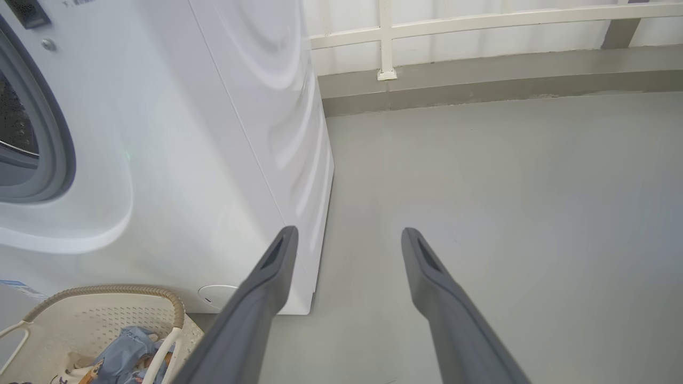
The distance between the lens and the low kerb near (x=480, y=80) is 86 centimetres.
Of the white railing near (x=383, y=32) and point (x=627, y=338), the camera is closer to point (x=627, y=338).
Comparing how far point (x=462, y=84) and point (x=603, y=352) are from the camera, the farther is point (x=462, y=84).
